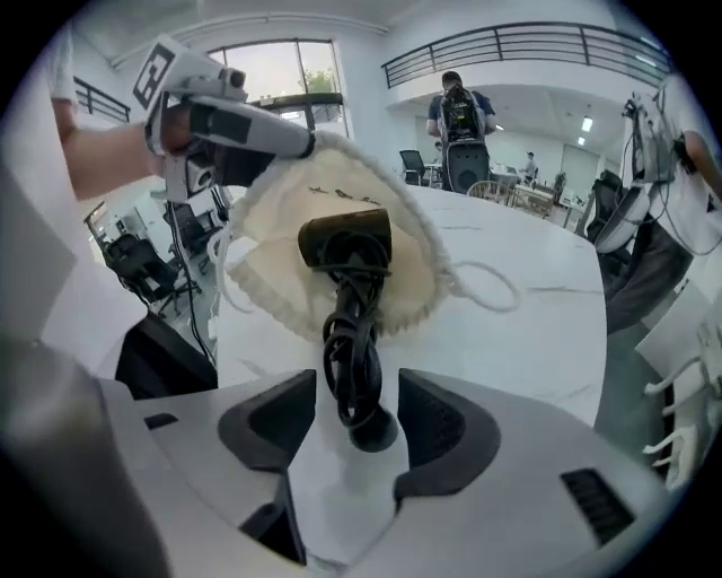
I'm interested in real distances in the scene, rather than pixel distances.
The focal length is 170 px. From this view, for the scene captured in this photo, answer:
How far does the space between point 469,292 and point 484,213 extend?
0.314 metres

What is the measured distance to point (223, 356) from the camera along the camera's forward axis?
0.151m

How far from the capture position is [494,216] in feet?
1.092

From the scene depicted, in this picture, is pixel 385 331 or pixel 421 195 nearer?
pixel 385 331

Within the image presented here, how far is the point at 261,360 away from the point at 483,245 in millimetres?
351

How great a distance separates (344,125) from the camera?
11.525 ft

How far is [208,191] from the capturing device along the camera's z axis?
2581 mm

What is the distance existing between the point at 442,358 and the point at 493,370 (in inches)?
1.78

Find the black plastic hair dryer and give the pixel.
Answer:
(343,241)

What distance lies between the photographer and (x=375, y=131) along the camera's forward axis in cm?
369.6

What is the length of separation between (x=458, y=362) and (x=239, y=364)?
7.97 inches

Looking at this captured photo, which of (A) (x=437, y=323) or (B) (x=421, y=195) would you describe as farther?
(B) (x=421, y=195)

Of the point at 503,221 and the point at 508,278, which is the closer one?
the point at 508,278

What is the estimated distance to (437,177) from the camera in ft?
7.749

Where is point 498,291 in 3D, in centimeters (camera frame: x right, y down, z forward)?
(16.8, 0.9, 17.0)

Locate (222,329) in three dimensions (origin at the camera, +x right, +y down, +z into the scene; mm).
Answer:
(-170, 57, 181)

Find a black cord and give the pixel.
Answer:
(350, 338)

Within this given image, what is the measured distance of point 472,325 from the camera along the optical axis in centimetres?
14.4

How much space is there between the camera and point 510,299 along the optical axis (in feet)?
0.517

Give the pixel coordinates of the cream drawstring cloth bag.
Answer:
[271,265]

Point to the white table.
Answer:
(530,326)
